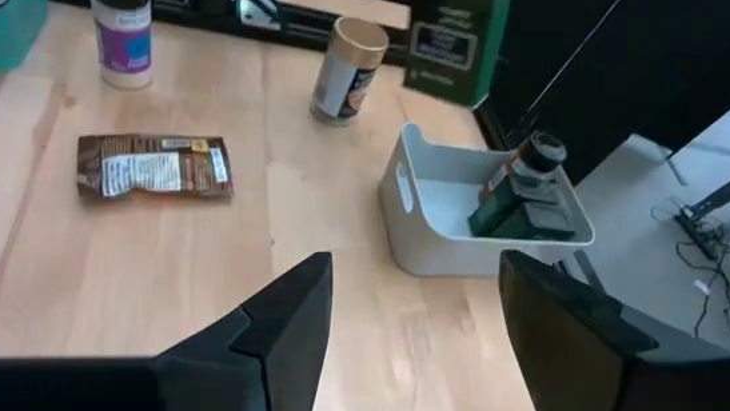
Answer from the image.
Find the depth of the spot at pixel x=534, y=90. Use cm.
Roughly 155.0 cm from the viewpoint.

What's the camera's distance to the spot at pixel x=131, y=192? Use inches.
About 14.8 in.

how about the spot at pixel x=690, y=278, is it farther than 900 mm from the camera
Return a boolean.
true

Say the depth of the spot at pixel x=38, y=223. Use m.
Estimated at 0.334 m.

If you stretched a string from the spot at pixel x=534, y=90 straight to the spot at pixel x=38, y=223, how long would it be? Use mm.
1557 mm or so.

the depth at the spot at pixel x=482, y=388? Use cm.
I'd say 37.7 cm.

